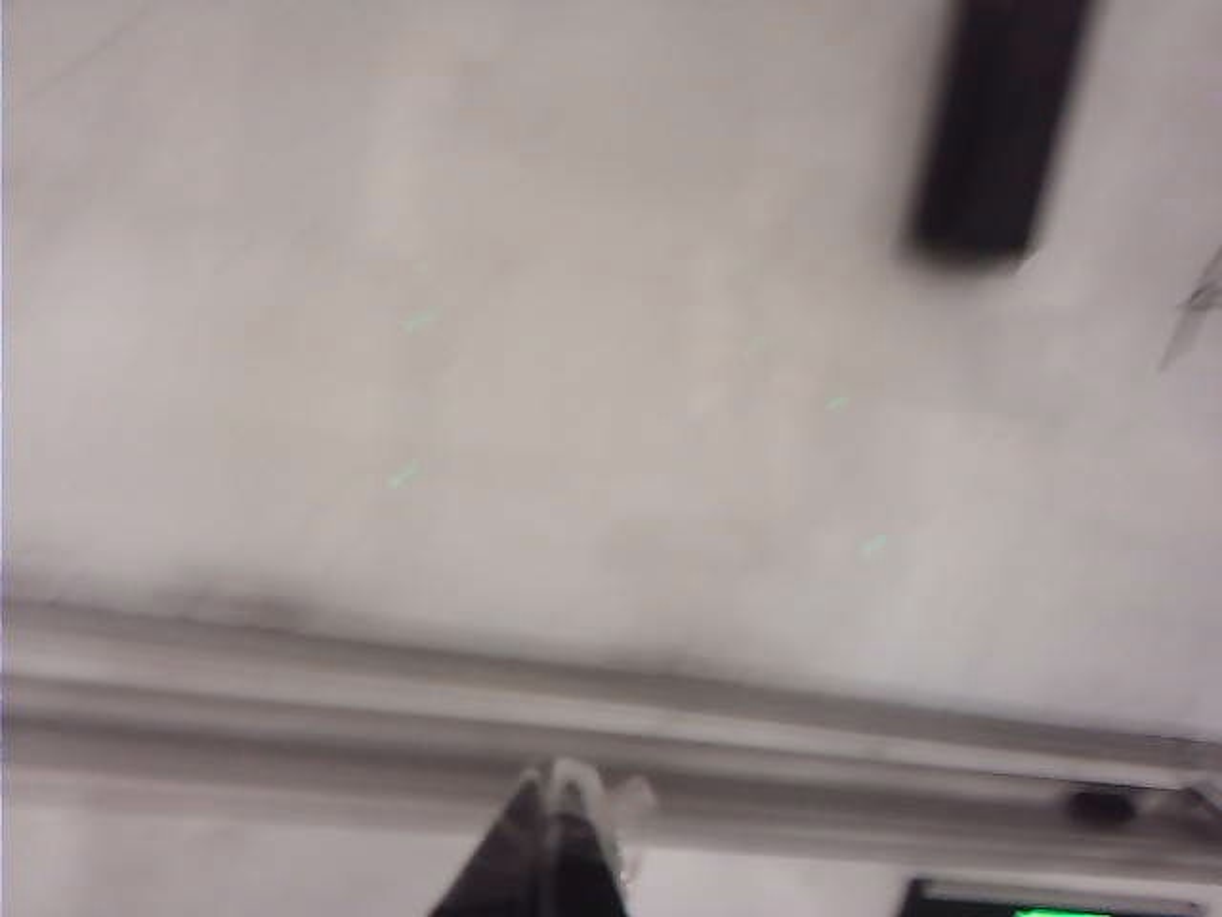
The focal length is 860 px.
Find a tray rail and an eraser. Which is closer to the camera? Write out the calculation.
Tray rail: pixel (575, 717), depth: about 44.5 cm
Eraser: pixel (999, 123), depth: about 37.4 cm
Comparison: 37.4 < 44.5
Answer: eraser
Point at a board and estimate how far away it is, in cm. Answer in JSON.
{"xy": [575, 344], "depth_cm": 37.3}
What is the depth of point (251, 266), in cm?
34.1
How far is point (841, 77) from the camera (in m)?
0.353
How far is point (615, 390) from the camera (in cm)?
38.5
